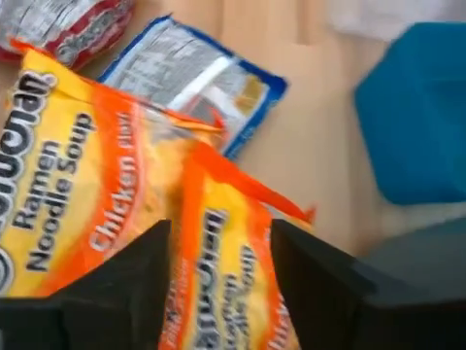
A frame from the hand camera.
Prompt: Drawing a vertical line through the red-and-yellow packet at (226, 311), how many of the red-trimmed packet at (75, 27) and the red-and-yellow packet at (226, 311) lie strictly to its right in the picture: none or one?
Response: none

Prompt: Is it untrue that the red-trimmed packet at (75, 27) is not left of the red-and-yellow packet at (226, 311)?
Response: yes

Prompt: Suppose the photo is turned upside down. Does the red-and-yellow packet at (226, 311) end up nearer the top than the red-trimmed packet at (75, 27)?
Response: yes

